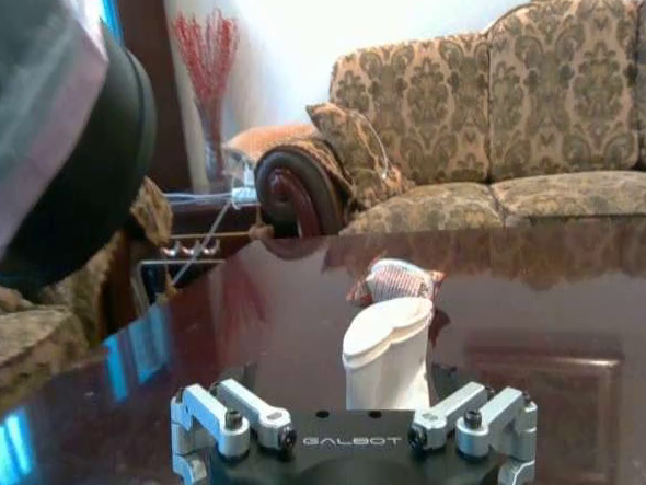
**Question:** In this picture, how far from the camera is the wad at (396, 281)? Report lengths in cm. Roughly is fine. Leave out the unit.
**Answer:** 42

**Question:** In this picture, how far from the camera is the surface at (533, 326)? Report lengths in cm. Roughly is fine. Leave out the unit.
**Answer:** 37

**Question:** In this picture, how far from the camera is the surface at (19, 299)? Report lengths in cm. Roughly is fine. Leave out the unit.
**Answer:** 85

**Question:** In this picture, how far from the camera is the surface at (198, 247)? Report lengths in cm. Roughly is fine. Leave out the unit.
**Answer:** 157

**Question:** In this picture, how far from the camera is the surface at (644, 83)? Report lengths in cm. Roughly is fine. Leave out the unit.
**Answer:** 137

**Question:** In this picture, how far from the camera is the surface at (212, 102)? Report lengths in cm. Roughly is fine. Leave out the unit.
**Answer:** 218

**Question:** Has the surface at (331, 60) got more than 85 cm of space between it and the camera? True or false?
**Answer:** true

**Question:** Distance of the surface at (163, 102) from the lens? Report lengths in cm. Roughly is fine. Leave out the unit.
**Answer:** 228

